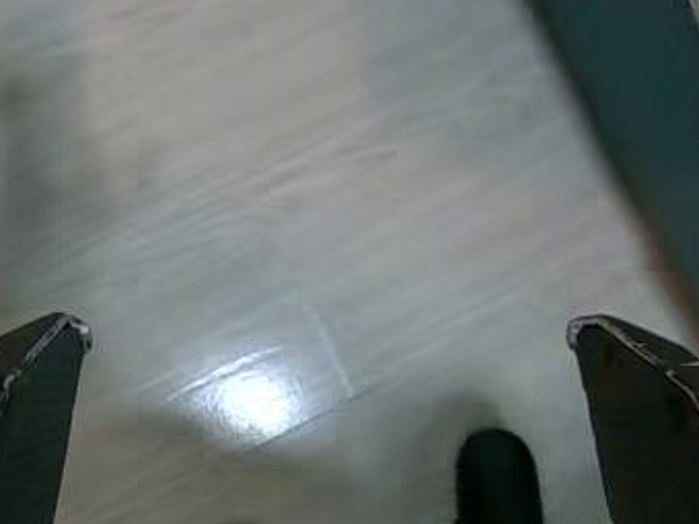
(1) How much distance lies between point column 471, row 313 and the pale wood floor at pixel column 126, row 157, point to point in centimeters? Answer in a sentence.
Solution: The vector from point column 471, row 313 to the pale wood floor at pixel column 126, row 157 has a length of 31.9 cm.
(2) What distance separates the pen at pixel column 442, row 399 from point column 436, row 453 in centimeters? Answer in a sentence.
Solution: This photo doesn't show any pen.
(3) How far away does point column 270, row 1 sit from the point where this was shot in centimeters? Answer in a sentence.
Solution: The distance from the camera to point column 270, row 1 comes out to 72.3 cm.
